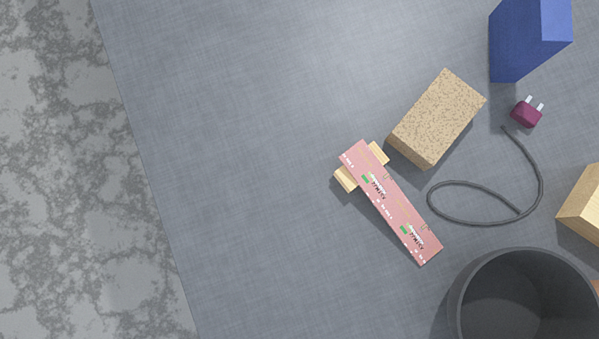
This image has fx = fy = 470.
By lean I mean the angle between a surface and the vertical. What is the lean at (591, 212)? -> 90 deg
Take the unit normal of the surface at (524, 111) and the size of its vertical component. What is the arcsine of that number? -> 90 deg
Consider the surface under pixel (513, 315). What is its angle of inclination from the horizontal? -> 0 deg
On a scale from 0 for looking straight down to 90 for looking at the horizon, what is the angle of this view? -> 8 deg
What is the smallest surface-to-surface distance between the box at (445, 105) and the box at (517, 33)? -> 5 cm
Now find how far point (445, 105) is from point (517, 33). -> 14 cm
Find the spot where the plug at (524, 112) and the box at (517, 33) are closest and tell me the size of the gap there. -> 3 cm
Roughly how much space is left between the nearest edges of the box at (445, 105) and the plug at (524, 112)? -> 6 cm
